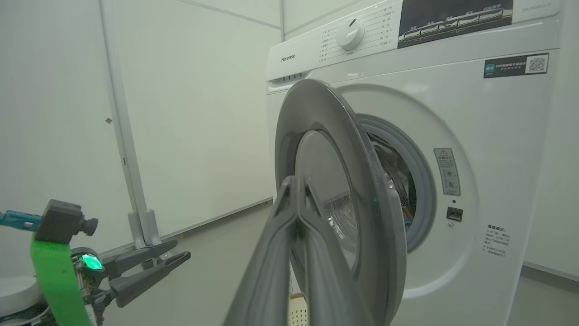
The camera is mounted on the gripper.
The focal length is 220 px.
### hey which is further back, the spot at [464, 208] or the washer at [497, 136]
spot at [464, 208]

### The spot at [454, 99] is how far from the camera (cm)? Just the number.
32.1

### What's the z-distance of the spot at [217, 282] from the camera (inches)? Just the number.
37.4

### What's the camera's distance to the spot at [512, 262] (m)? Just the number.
0.303

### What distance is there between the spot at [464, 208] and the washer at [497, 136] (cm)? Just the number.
12.3

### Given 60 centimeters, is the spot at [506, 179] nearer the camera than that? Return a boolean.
True

